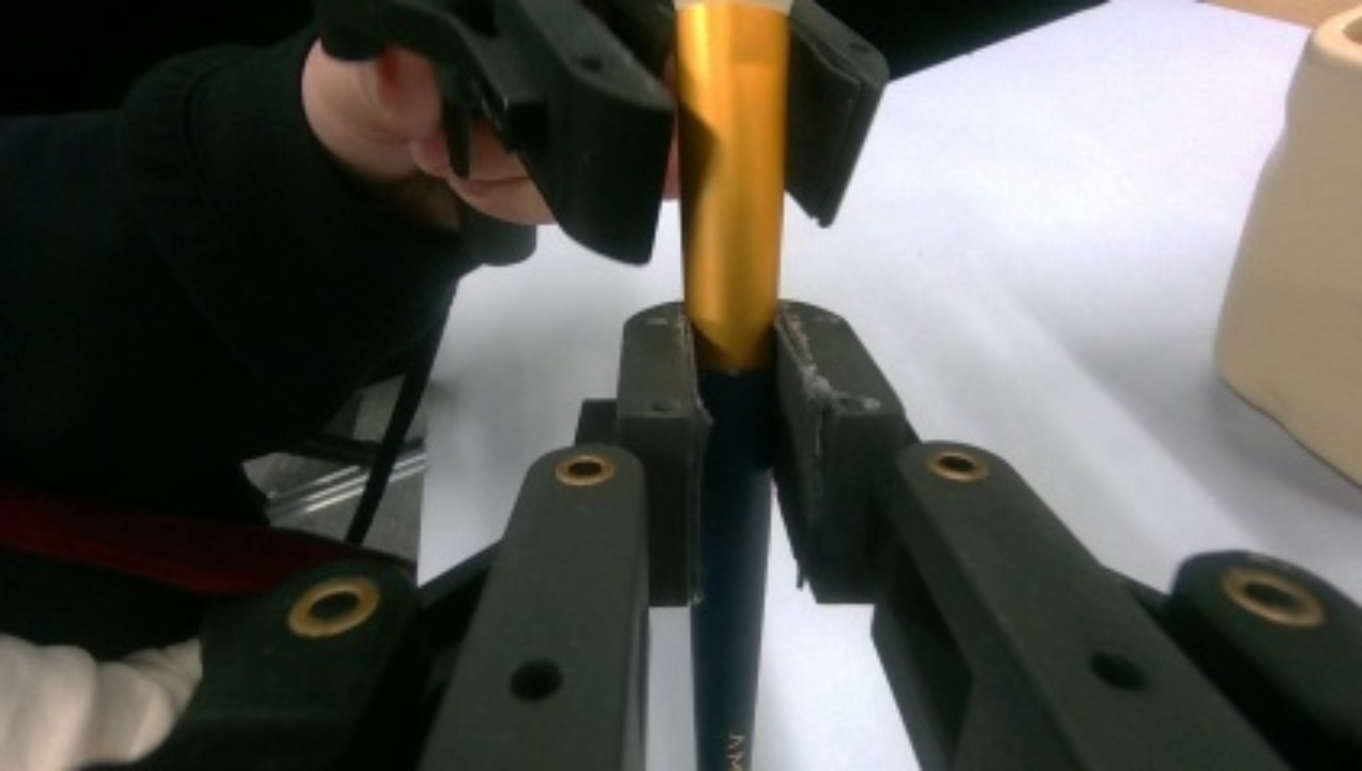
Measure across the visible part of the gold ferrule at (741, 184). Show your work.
Real size ≈ 1.3 cm
Opposite edges: (682, 184), (782, 184)
Size in the image = 782 - 682 = 100 px
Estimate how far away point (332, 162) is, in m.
0.217
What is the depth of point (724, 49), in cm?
8.1
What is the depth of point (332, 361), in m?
0.272
